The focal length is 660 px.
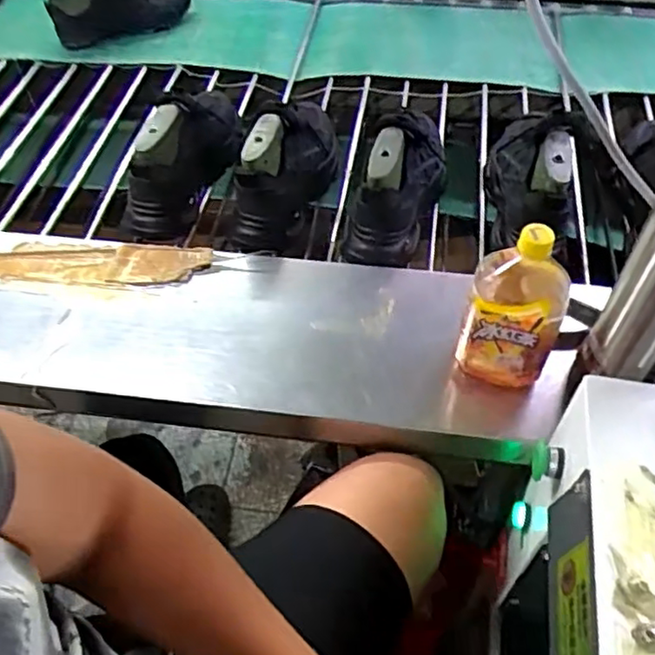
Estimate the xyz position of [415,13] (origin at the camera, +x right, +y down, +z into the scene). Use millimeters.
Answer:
(211, -751, 1568)

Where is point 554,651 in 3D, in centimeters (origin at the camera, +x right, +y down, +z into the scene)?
(18.2, 25.9, 52.4)

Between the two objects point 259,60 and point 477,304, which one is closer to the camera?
point 477,304

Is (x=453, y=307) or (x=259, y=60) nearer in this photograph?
(x=453, y=307)

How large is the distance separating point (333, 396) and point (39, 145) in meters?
1.39

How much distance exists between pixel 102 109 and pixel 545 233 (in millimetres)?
1393

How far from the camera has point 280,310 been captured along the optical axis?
840 mm

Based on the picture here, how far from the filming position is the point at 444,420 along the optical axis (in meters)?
0.73

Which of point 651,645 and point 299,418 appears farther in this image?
point 299,418

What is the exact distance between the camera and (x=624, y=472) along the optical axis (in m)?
0.52

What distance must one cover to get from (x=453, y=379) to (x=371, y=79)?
755 mm

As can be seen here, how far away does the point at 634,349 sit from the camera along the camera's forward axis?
0.65 metres

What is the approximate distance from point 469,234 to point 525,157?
673 millimetres

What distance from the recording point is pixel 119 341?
2.699 feet

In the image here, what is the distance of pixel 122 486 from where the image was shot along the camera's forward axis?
18.46 inches

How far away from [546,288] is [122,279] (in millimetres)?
542

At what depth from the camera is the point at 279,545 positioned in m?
0.68

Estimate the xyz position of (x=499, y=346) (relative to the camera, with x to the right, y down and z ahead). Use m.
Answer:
(0.183, 0.020, 0.697)

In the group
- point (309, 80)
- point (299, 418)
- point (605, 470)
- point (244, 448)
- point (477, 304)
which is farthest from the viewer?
point (244, 448)

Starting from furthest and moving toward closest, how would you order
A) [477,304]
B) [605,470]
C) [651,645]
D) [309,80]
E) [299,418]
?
[309,80], [299,418], [477,304], [605,470], [651,645]

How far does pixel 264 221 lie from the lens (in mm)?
936

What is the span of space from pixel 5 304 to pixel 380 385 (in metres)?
0.51

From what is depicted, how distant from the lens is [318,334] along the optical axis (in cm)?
81.7
